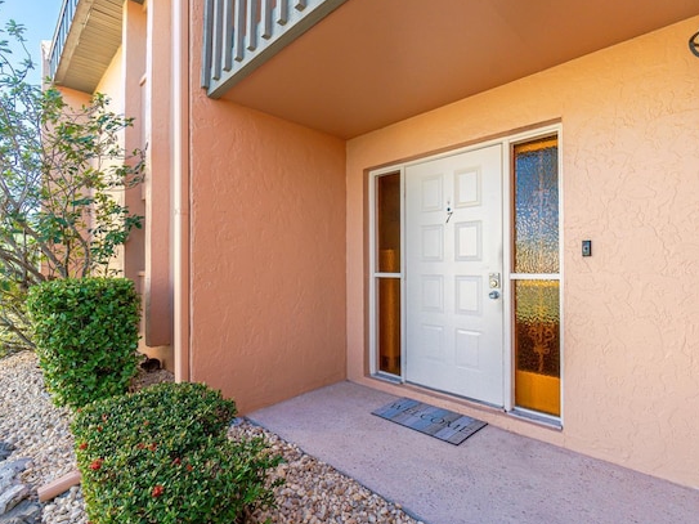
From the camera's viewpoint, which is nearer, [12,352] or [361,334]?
[361,334]

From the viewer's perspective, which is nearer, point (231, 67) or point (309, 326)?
point (231, 67)

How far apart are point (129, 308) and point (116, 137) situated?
8.04 feet

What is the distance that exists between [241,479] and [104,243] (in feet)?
12.3

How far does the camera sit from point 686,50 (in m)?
2.22

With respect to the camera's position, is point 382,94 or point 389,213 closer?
point 382,94

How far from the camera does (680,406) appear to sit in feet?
7.35

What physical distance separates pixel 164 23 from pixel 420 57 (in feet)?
10.3

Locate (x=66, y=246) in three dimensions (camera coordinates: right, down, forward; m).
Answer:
(-3.29, -0.18, 4.19)

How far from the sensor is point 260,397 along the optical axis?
3.43m

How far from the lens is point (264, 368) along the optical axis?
3.47 meters

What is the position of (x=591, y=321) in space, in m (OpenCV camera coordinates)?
(1.69, 0.41, 2.58)

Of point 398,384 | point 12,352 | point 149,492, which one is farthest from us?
point 12,352

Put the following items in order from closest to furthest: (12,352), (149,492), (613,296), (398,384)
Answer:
(149,492) < (613,296) < (398,384) < (12,352)

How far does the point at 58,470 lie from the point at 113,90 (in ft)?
17.7

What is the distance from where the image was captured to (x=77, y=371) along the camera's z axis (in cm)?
305

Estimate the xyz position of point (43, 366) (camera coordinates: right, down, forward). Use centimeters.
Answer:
(-265, 90, 313)

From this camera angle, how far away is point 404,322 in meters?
3.82

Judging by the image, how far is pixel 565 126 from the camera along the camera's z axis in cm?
269

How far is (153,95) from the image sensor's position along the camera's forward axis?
398 centimetres

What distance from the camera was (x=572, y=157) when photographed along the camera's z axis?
2.65 metres

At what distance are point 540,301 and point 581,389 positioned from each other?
0.68 meters

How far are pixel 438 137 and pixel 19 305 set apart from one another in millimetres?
5034
